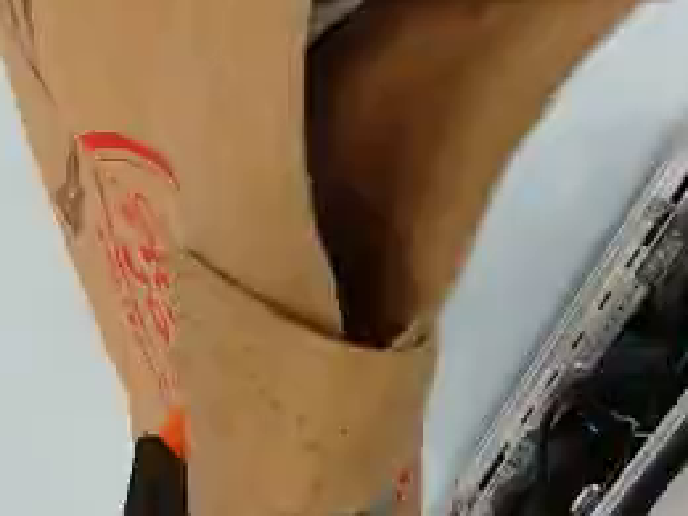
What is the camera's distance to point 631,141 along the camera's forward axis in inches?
29.96

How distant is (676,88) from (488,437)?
425 millimetres

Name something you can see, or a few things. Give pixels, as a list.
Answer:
- bag (173,48)

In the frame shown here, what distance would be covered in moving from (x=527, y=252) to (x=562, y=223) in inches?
1.88

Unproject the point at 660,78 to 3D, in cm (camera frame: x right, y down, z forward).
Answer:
(32.0, -18.5, 74.4)

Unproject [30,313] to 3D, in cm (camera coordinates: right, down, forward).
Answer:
(-41.3, 7.0, 77.7)

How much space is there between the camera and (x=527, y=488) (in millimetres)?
731

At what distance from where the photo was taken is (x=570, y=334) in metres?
0.742

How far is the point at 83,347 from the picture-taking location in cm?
78.7

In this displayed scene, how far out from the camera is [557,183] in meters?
0.771

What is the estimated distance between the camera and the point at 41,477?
0.829 metres

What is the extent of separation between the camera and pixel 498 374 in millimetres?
824

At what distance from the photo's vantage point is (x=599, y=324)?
28.69 inches
